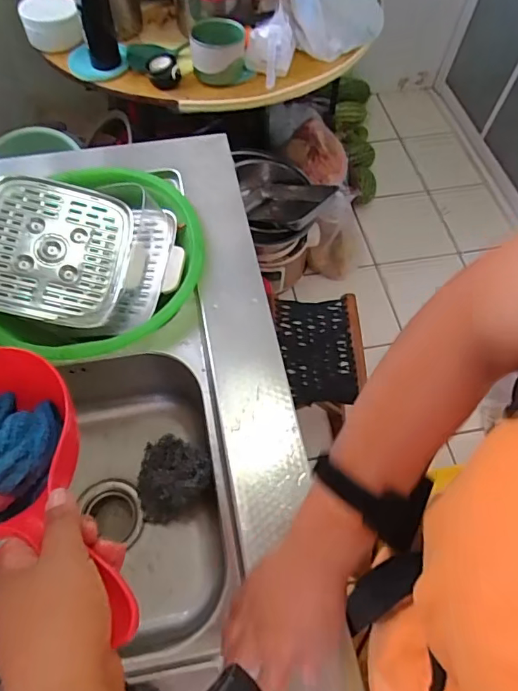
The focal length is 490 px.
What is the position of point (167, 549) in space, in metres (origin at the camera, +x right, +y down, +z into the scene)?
(-0.131, 0.288, 0.719)

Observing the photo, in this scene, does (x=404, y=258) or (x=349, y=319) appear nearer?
(x=349, y=319)

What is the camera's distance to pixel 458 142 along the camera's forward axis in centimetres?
161.1

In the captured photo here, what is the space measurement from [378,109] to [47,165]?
1228 mm

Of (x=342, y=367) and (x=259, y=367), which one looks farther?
(x=342, y=367)

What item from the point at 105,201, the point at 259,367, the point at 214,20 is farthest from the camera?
the point at 214,20

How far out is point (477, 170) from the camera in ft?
5.18

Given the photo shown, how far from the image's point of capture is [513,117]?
59.01 inches

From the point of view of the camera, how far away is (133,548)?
2.415ft

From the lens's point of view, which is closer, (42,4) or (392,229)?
(42,4)

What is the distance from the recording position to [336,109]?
61.47 inches

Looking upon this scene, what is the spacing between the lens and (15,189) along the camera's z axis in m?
0.70

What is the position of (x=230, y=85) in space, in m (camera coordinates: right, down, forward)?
(-0.054, -0.487, 0.886)

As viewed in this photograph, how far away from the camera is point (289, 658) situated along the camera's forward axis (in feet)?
1.33

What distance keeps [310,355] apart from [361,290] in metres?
0.47

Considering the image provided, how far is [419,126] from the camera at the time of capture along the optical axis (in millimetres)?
1630

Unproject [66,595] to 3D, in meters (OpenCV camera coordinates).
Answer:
(-0.097, 0.125, 0.254)

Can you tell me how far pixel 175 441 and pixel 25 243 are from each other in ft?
1.23

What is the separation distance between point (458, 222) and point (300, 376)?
83.4 cm

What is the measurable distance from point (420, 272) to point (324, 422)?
55.4 centimetres

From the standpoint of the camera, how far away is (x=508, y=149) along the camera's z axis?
60.58 inches

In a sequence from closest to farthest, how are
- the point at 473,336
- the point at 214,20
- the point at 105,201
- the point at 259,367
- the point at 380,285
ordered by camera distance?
the point at 473,336
the point at 259,367
the point at 105,201
the point at 214,20
the point at 380,285

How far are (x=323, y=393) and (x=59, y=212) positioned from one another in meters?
0.66
